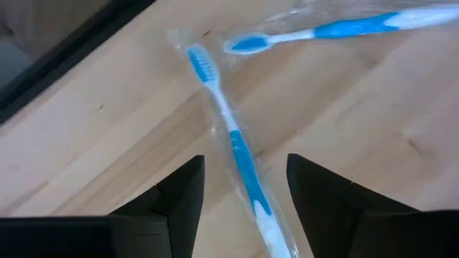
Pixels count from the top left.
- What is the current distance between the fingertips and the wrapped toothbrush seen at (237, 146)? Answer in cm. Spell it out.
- five centimetres
